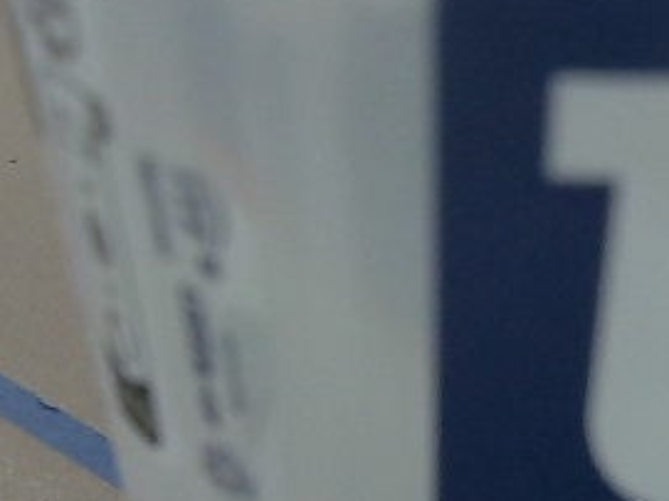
Seen from the camera, pixel (8, 107) lies at a depth of 43.1 centimeters.
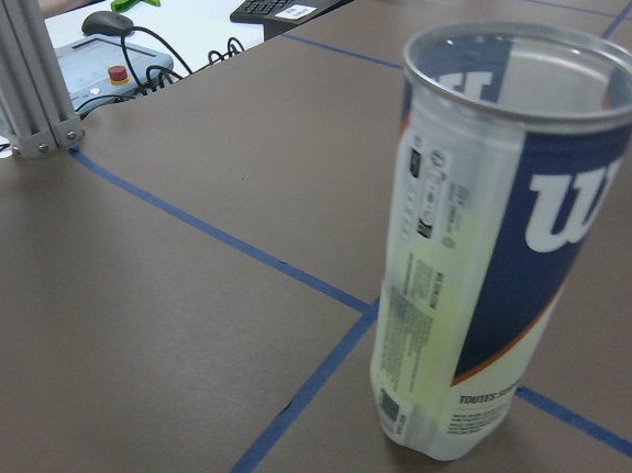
Seen from the camera, pixel (254, 109) lies at a depth of 59.5 centimeters.
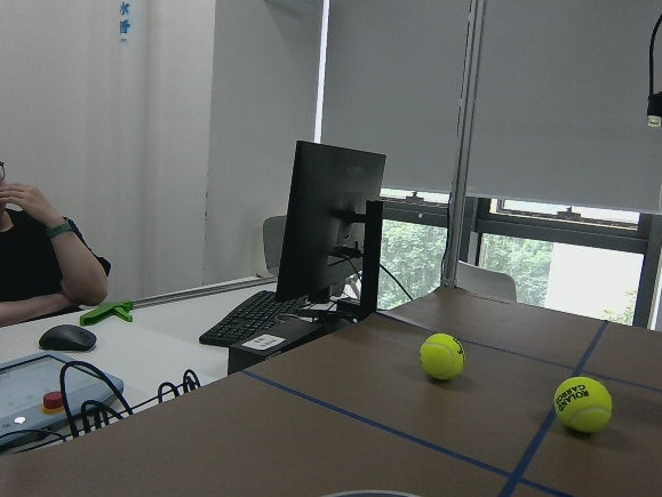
Seen from the camera, pixel (15, 231) lies at a depth of 141.4 centimeters.
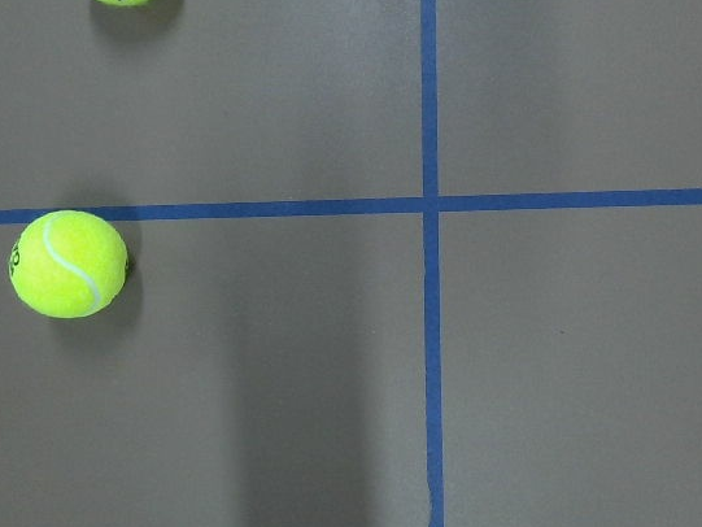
Seen from the camera, pixel (105, 108) lies at a depth of 42.1 centimeters.
